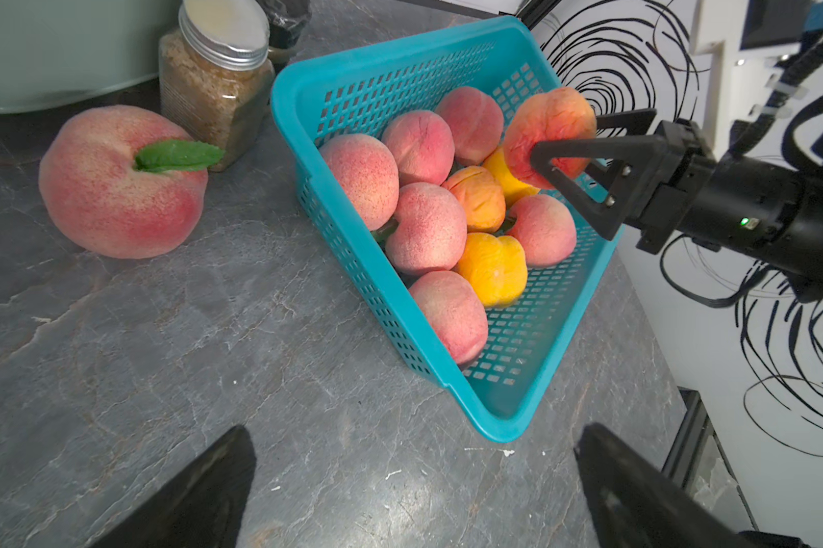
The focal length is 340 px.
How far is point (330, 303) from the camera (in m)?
0.287
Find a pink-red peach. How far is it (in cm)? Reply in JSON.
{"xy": [127, 213], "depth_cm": 17.3}
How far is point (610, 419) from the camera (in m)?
0.458
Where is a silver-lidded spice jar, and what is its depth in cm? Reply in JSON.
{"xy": [215, 67], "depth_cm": 18.6}
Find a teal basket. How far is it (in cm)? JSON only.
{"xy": [344, 92], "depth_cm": 24.7}
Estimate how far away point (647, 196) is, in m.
0.215
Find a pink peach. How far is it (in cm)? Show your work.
Location: (545, 232)
Edge pixels: (523, 198), (562, 260)
Apparent span = √((562 − 523)² + (260 − 198)²) = 73 px
Actual span ≈ 7.1 cm
Distance = focal length × actual span ÷ apparent span = 340 × 7.1 ÷ 73 = 33.1 cm
